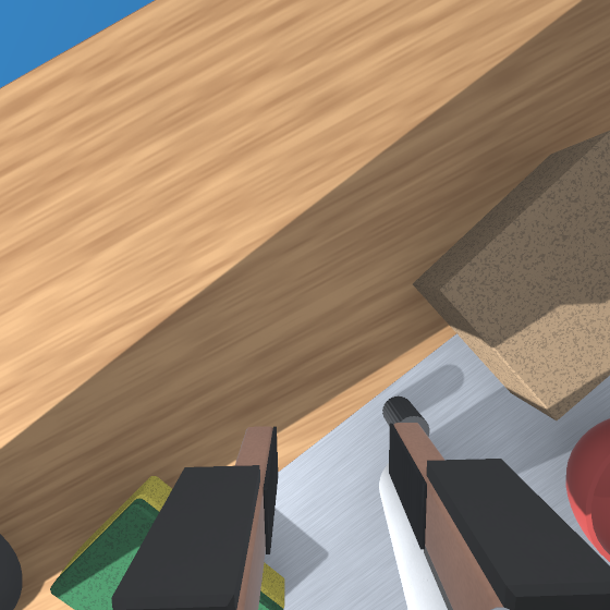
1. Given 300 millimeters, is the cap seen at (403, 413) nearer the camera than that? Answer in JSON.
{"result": true}
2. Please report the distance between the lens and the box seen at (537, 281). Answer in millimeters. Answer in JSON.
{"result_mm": 145}
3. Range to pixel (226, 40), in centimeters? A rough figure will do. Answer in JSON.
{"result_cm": 16}
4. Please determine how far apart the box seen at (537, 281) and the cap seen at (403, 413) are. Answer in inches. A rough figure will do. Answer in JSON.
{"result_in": 4}
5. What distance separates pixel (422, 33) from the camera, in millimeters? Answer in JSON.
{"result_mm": 159}
